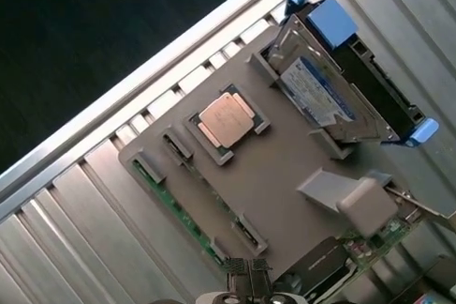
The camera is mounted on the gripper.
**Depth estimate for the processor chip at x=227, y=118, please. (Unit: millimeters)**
roughly 352 mm

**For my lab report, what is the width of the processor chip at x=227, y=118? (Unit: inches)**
roughly 1.9 in

